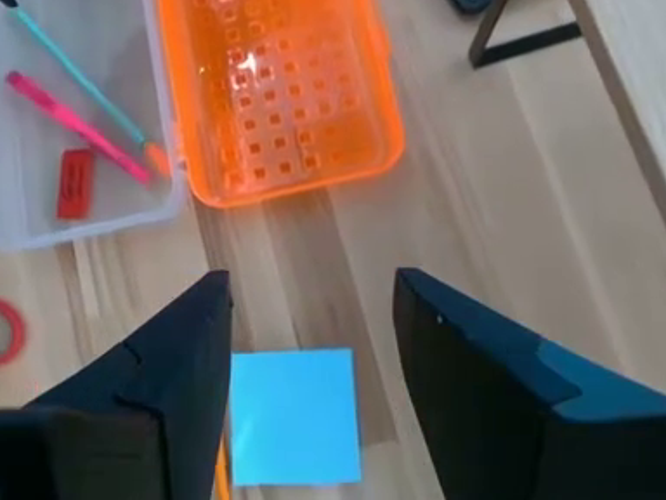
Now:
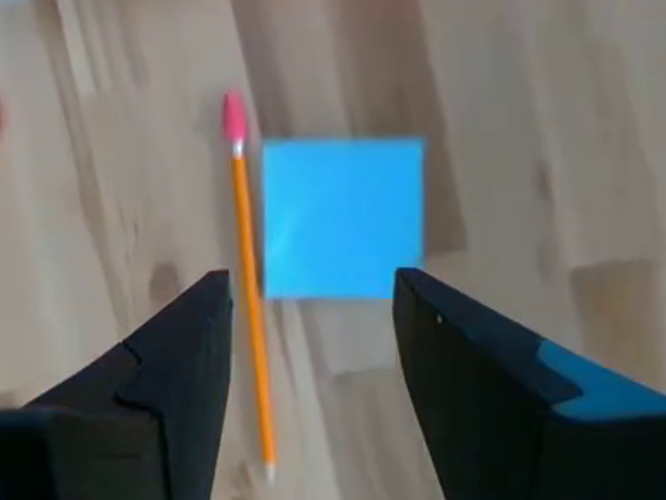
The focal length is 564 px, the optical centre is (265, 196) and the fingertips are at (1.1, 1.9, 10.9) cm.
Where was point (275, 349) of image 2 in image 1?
out of view
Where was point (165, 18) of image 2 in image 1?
[154, 257]
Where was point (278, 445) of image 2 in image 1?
out of view
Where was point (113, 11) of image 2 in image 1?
[115, 253]
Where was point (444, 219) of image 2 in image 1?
[375, 414]
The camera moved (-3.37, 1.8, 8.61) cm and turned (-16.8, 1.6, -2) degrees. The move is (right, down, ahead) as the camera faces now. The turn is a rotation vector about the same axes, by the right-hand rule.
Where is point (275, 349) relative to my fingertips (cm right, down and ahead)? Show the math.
In image 1: out of view, so can't triangulate
Depth: about 28.8 cm
Right of the camera = (x - centre x) * depth / focal length = (275 - 265) * 28.8 / 564 = 0.5 cm
Down from the camera = (y - centre y) * depth / focal length = (349 - 196) * 28.8 / 564 = 7.8 cm
Offset = (right, down, depth) - fingertips = (0.5, 7.8, 28.8) - (1.1, 1.9, 10.9) = (-0.6, 5.9, 17.9) cm
Would the fingertips close on that exact spot? no
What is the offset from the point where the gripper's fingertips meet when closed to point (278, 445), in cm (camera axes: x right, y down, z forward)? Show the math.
In image 1: out of view, so can't triangulate
Depth: about 29.3 cm
Right of the camera = (x - centre x) * depth / focal length = (278 - 265) * 29.3 / 564 = 0.7 cm
Down from the camera = (y - centre y) * depth / focal length = (445 - 196) * 29.3 / 564 = 12.9 cm
Offset = (right, down, depth) - fingertips = (0.7, 12.9, 29.3) - (1.1, 1.9, 10.9) = (-0.4, 11.0, 18.4) cm
Would the fingertips close on that exact spot? no
